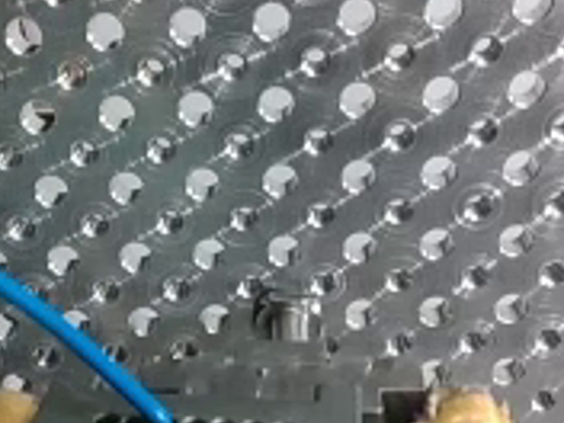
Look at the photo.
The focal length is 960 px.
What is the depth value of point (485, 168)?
Roughly 24.9 cm.

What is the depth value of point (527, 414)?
Roughly 27.8 cm.

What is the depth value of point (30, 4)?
Roughly 23.2 cm.

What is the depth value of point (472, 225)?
Roughly 25.5 cm.

